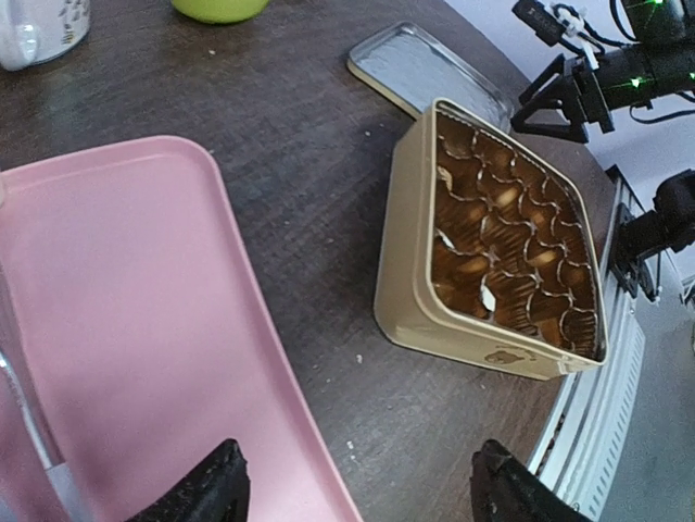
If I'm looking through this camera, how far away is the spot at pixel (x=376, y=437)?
7.6 inches.
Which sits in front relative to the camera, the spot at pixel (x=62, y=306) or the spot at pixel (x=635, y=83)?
The spot at pixel (x=62, y=306).
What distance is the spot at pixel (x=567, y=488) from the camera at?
9.3 inches.
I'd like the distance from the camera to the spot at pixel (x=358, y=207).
9.9 inches.
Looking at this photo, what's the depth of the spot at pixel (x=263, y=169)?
9.0 inches.
